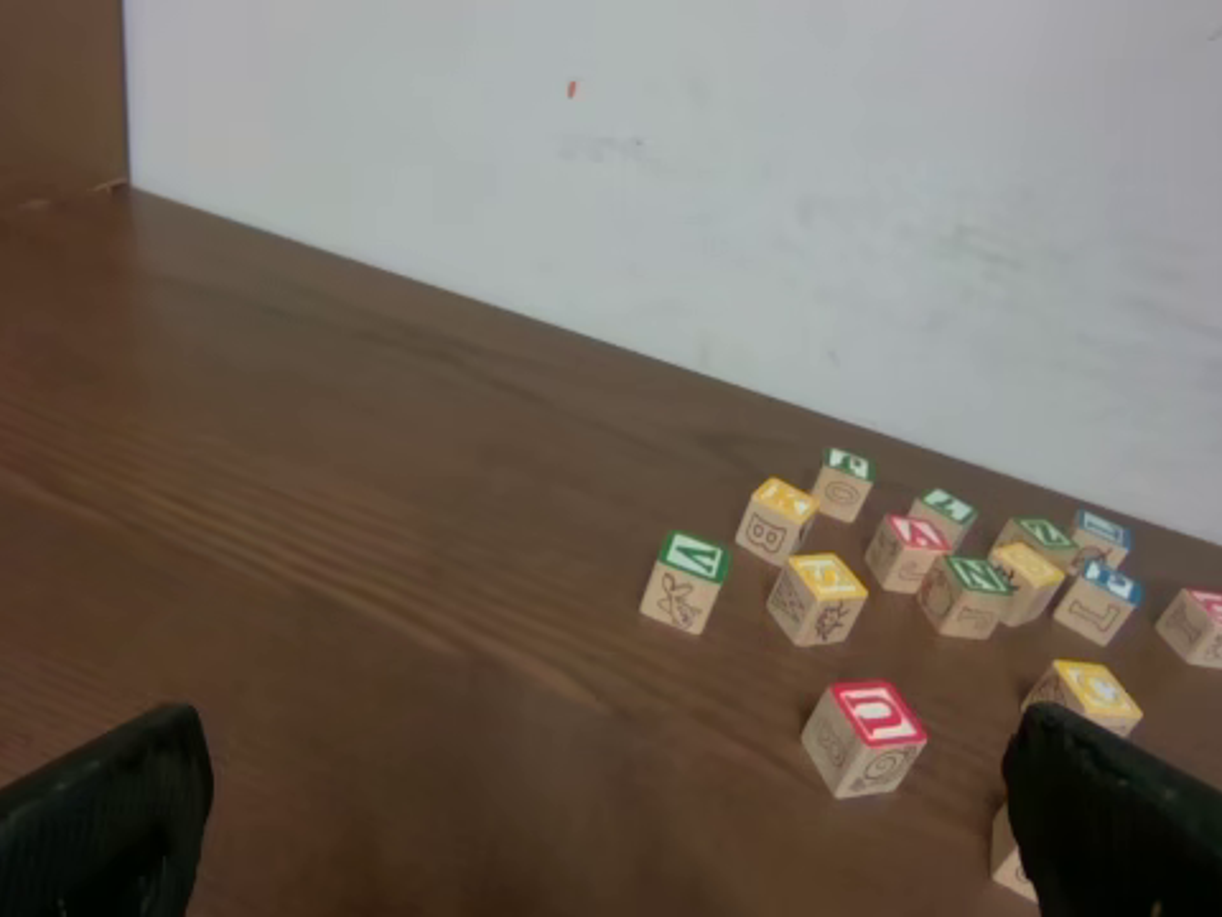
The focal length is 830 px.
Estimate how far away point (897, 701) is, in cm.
31.9
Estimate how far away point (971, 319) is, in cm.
56.3
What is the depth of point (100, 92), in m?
0.615
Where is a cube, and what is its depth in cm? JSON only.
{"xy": [864, 737], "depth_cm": 29.9}
